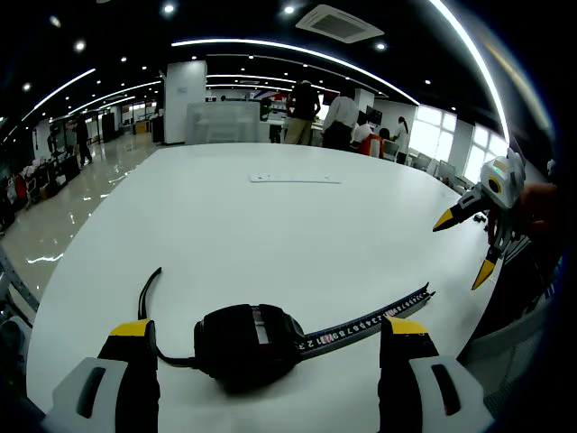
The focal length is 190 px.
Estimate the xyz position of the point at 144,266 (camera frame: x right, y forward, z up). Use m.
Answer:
(-0.206, 0.231, -0.058)

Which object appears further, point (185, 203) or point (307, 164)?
point (307, 164)

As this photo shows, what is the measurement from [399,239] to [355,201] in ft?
0.513

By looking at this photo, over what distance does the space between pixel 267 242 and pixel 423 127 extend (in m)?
6.758

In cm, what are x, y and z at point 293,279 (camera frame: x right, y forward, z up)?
(1.6, 24.9, -6.8)

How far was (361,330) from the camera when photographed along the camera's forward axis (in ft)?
0.611

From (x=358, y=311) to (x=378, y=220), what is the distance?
0.820ft

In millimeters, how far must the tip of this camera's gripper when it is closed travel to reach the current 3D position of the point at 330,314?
116

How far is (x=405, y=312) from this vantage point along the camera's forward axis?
20.3cm

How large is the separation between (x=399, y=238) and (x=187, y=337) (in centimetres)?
40.2

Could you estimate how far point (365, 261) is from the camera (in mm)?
284

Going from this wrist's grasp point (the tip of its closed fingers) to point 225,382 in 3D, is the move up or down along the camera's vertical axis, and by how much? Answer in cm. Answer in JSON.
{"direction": "down", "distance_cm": 9.0}

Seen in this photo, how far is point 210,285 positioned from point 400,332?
21.6cm

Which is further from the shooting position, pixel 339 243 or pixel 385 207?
pixel 385 207

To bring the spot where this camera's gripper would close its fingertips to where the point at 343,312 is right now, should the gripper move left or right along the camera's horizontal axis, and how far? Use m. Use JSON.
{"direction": "right", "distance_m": 0.072}

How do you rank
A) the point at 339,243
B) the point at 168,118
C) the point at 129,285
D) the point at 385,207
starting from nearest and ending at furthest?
the point at 129,285 → the point at 339,243 → the point at 385,207 → the point at 168,118

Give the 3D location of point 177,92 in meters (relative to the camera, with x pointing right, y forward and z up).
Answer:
(-2.525, 3.270, 3.294)

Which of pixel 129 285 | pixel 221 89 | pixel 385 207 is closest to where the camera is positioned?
pixel 129 285

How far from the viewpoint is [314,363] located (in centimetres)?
15.7

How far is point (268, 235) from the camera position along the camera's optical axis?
31.8 cm

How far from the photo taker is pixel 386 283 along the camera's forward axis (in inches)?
9.72

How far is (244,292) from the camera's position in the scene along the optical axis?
0.225 m

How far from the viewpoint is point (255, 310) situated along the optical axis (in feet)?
0.400

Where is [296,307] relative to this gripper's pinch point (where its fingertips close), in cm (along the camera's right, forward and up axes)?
(1.4, 9.8, -3.6)

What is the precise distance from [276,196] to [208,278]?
25.8cm

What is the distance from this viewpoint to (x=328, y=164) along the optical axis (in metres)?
0.693

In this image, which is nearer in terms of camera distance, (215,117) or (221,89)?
(215,117)
